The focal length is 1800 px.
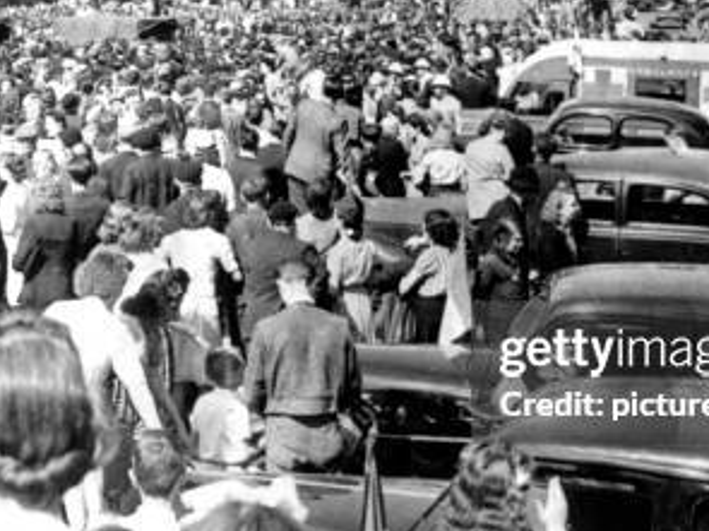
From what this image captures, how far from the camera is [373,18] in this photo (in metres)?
56.7

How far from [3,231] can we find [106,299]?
4610 millimetres

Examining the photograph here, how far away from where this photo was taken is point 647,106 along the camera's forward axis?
1659cm

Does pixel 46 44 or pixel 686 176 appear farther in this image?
pixel 46 44

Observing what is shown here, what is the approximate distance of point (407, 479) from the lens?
818 centimetres

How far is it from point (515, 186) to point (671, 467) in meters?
6.46

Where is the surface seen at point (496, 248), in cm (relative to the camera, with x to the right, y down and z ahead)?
(94, -11, 1197)

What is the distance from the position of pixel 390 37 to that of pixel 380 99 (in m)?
23.0

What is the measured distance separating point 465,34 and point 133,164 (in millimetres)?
33547

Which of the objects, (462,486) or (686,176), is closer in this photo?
(462,486)

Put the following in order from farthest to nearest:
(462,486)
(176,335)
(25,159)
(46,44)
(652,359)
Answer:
(46,44), (25,159), (176,335), (652,359), (462,486)

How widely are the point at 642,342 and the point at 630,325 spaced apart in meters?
0.14

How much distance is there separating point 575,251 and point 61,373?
8526 millimetres

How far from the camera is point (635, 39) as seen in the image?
26.3 meters

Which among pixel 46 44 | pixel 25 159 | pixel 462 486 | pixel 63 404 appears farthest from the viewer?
pixel 46 44

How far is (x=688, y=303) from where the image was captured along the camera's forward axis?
8.58m

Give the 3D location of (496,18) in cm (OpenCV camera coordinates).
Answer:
(428, -747, 5407)

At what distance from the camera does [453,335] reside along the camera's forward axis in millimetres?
11509

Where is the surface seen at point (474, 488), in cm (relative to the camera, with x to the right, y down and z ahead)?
(41, 76, 612)

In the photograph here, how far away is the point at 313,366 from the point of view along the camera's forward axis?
28.6 feet

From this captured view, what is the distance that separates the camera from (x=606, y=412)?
689 cm

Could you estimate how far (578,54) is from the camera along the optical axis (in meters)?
21.9

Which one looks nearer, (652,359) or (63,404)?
(63,404)
